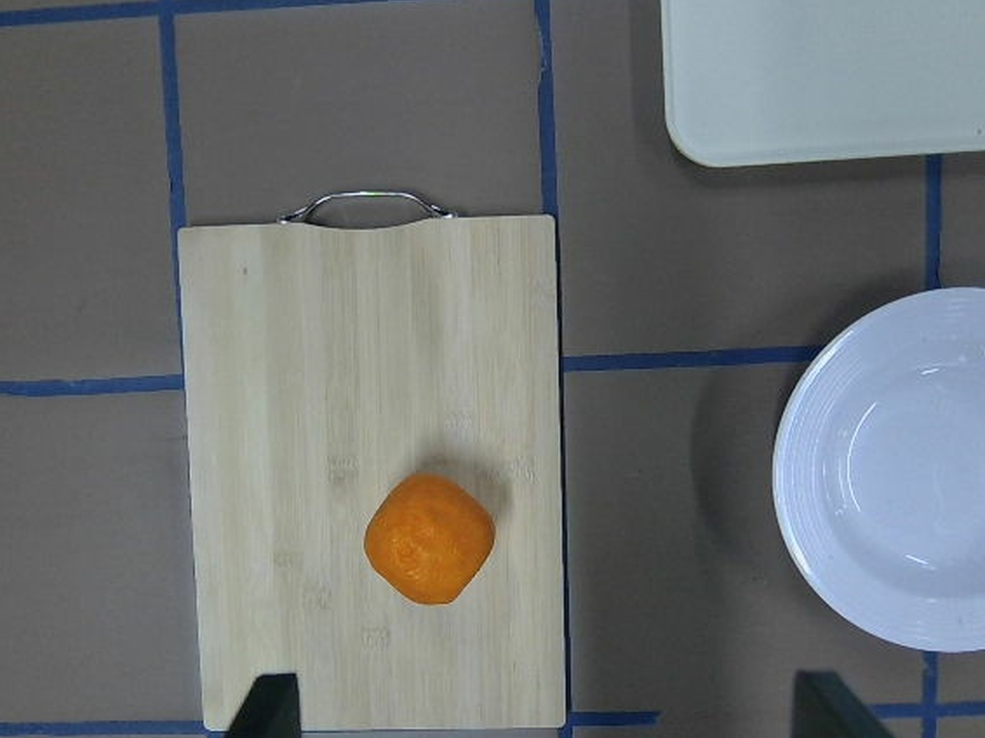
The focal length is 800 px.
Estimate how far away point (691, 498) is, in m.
0.53
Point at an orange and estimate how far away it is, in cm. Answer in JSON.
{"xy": [430, 535], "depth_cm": 46.3}
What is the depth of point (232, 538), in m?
0.53
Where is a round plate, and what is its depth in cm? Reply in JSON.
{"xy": [902, 436], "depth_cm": 51.5}
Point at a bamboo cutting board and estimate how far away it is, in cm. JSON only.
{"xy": [361, 357], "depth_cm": 52.1}
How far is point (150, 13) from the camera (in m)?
0.51
